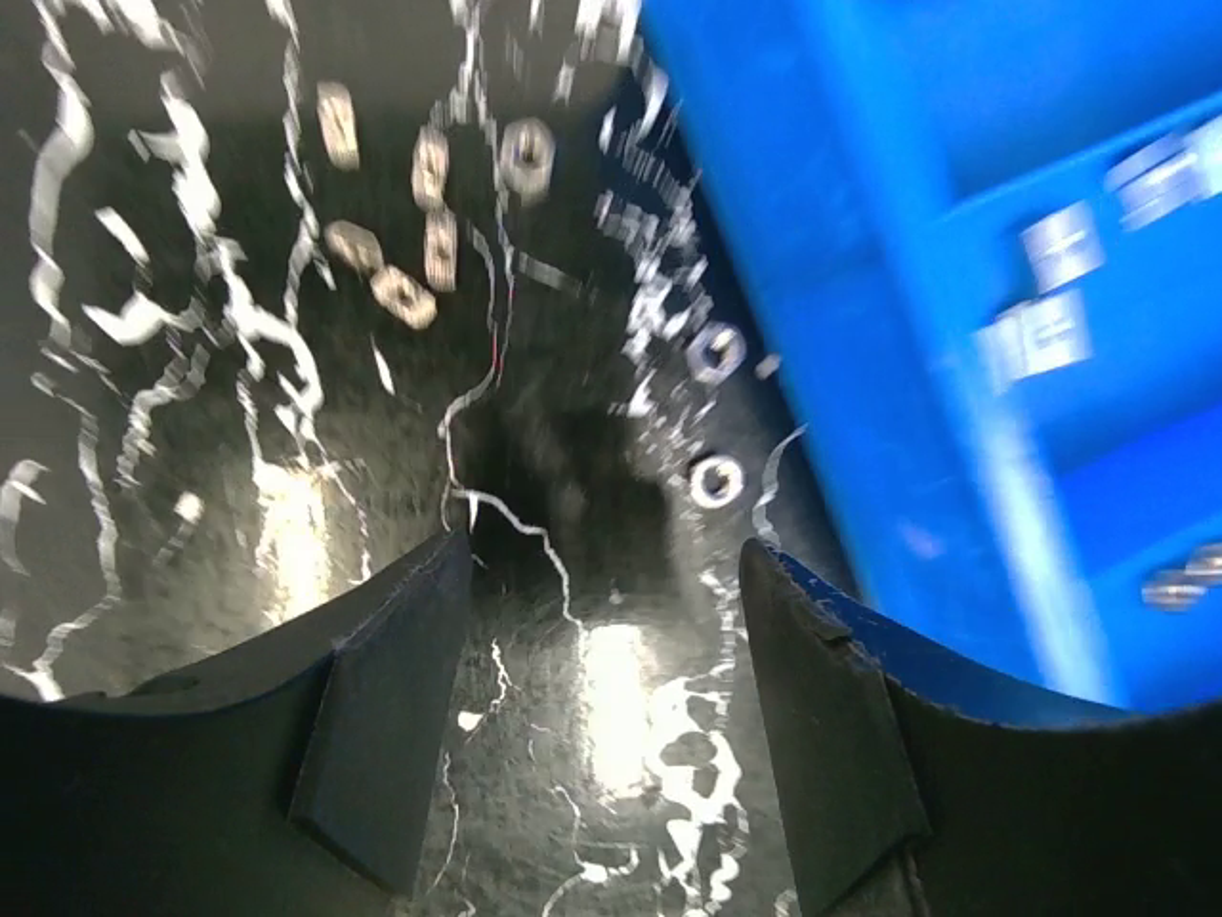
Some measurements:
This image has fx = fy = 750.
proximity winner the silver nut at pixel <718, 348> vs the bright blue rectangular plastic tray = the bright blue rectangular plastic tray
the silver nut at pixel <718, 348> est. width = 1.7 centimetres
